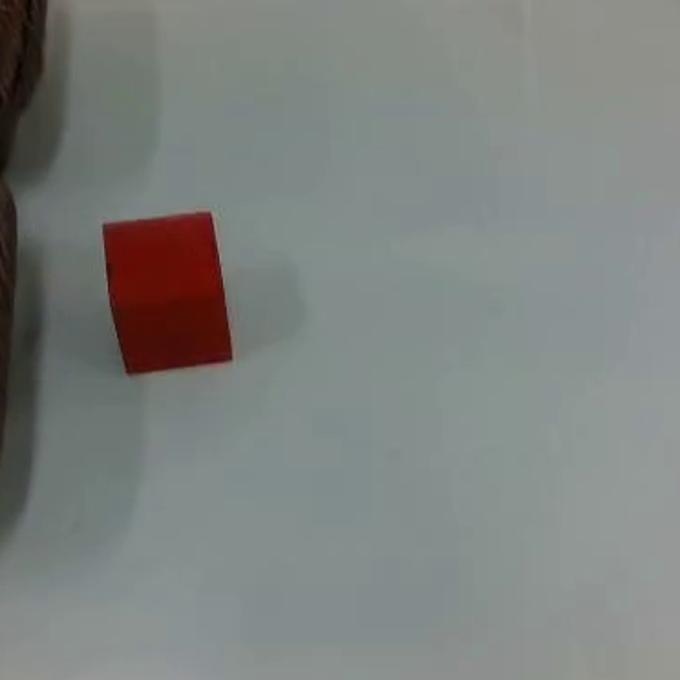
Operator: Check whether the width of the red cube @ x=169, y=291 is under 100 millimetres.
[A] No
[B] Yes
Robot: B
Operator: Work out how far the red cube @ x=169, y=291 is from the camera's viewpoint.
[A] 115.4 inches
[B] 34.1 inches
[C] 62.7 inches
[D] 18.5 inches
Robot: D
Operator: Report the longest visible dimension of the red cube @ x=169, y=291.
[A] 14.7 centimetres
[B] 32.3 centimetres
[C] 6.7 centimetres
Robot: C
